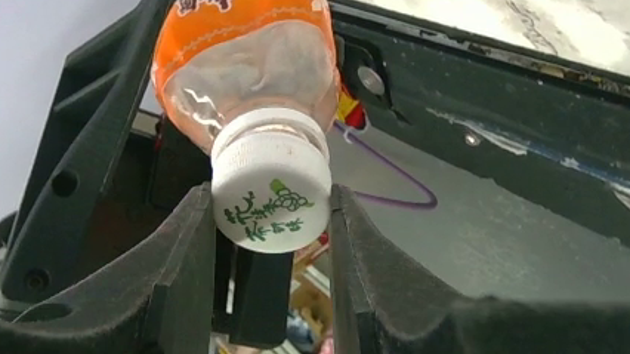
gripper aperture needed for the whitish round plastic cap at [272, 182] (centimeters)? approximately 2.7cm
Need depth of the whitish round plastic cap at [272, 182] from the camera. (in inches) approximately 5.2in
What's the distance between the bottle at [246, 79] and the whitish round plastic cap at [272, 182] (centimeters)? approximately 3.8cm
